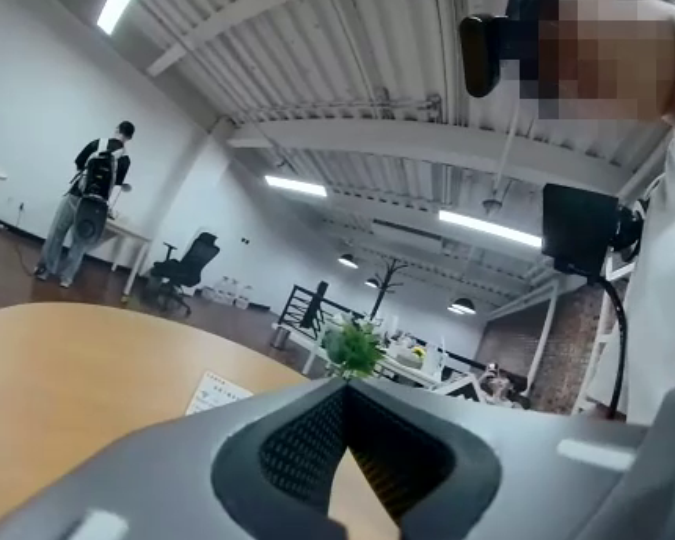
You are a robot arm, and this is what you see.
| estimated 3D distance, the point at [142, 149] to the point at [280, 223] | 3.42 meters. |
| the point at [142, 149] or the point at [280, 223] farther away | The point at [280, 223]. |
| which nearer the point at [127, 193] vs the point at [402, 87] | The point at [402, 87]. |
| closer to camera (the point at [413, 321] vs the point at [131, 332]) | The point at [131, 332]. |
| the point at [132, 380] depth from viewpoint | 0.40 meters. |
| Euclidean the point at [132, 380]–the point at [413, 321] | 5.01 meters. |
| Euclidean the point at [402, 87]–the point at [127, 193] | 3.89 meters. |
